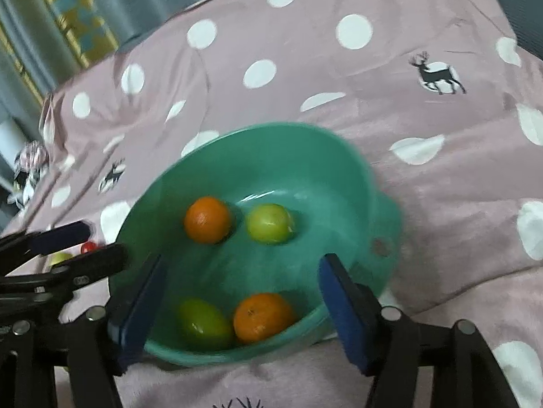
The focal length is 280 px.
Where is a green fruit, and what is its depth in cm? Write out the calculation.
Pixel: (270, 223)
Opposite edges: (245, 223), (293, 223)
Apparent span = 293 − 245 = 48 px
Real span ≈ 4.0 cm
Distance from the camera = focal length × real span ÷ apparent span = 280 × 4.0 ÷ 48 = 23.3 cm
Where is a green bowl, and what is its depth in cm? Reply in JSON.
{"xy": [302, 168], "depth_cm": 24.8}
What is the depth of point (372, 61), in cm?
40.5
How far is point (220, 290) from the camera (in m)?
0.229
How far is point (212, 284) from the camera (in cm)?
23.6
